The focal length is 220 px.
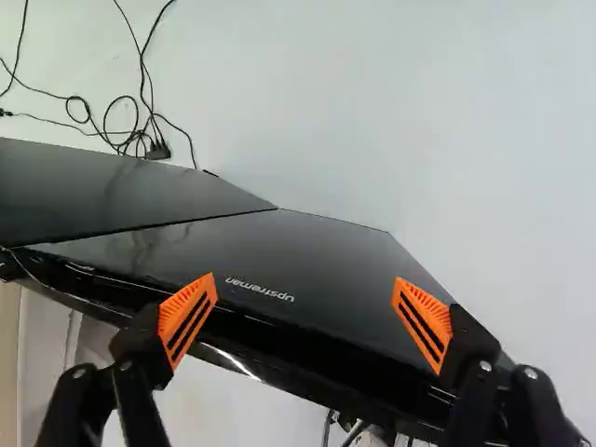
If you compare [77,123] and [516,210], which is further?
[77,123]

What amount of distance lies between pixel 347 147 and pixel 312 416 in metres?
1.25

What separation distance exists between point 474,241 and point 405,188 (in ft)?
1.04

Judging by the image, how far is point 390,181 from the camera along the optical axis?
0.85 m

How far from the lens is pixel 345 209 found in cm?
90.7

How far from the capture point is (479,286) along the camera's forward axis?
83.5 centimetres

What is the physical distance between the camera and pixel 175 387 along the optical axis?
1.24 metres

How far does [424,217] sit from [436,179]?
145mm

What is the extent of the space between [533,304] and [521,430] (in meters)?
1.04

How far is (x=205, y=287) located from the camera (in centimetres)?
16.2

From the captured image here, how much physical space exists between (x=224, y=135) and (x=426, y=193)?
0.87 m

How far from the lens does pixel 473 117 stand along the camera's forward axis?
0.77 meters

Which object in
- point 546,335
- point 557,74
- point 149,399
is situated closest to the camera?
point 149,399

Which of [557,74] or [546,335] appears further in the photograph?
[546,335]

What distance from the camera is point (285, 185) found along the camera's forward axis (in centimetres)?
94.7

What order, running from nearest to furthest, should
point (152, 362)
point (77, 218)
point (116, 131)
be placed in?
point (152, 362) < point (77, 218) < point (116, 131)

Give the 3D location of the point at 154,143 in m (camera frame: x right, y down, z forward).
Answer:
(-0.729, -0.427, 1.051)

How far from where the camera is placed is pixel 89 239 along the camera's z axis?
0.24m

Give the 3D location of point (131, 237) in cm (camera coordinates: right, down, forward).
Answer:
(-22.1, 0.4, 27.8)

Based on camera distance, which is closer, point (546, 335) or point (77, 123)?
point (546, 335)

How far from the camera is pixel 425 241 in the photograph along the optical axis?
856mm

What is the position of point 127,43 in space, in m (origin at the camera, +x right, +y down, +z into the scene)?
(-0.850, -0.897, 1.011)

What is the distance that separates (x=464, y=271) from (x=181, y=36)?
152.4 centimetres
